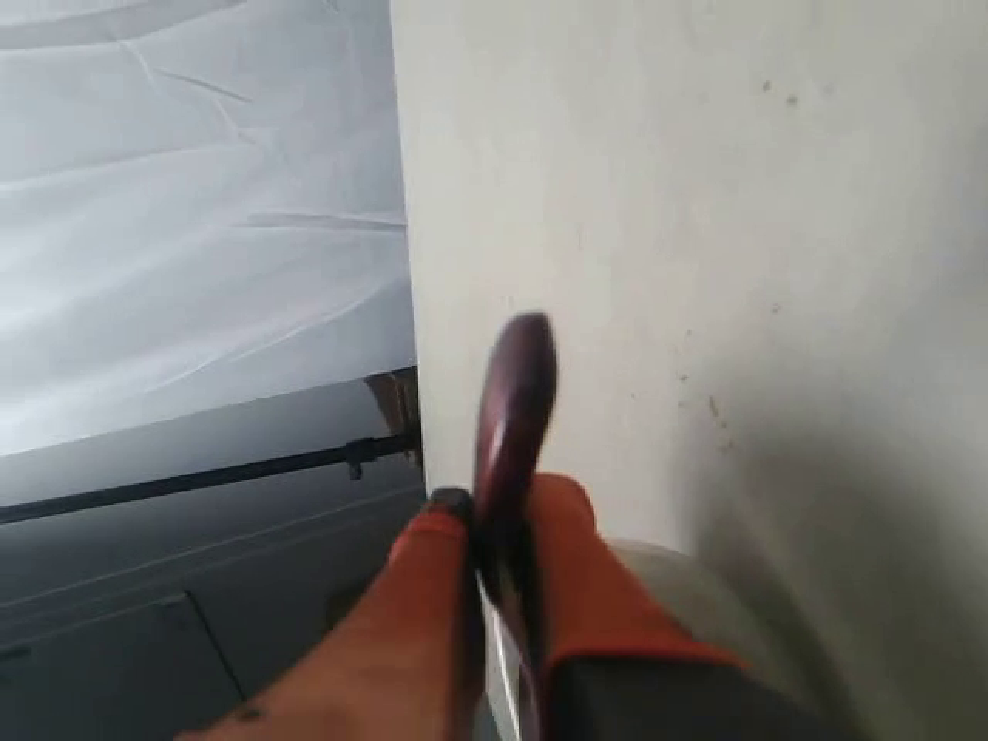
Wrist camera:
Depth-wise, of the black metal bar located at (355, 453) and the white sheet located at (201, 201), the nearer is the white sheet.
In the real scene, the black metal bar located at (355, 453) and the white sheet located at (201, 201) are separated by 376 mm, point to point.
